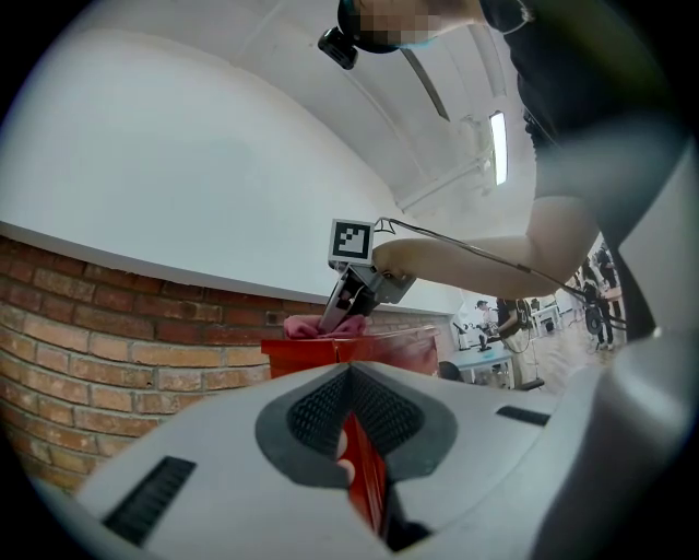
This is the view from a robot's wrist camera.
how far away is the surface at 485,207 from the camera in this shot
2.44 metres
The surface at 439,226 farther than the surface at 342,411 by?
2.86 metres
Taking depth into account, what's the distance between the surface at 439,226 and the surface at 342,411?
3.61 metres
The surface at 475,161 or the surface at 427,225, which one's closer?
the surface at 475,161
